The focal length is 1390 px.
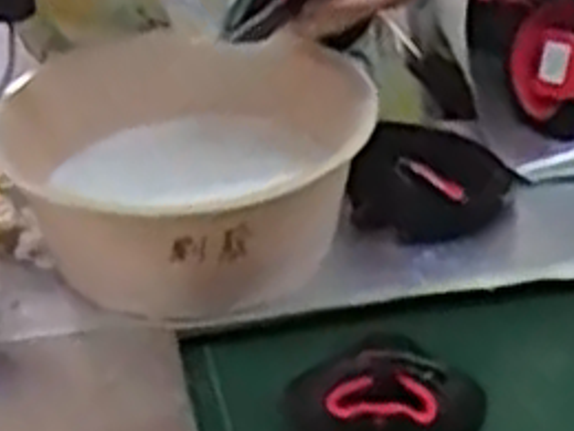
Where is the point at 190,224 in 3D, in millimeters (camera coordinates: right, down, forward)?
(-70, 7, 1023)

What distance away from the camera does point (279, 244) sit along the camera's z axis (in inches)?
42.83

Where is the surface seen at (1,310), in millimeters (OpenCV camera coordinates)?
(-232, 77, 1126)

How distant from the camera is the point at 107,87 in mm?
1230

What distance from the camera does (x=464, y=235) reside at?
1.17 m

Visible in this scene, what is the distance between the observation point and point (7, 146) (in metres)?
1.23

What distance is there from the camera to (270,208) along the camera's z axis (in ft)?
3.39

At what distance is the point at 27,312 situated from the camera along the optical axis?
113.9 centimetres

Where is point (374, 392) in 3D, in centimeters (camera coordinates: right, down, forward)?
(6.0, 12.2, 95.8)

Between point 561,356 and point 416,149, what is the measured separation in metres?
0.23

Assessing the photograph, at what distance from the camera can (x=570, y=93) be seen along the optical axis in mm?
1315

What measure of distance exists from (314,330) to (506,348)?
15.0 centimetres

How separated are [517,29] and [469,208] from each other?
0.23 metres

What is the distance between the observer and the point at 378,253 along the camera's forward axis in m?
1.15

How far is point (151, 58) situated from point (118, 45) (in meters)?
0.03

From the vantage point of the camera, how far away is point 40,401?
1033 mm

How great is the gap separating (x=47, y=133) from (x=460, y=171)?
0.36 meters

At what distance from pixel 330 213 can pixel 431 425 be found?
20.5 centimetres
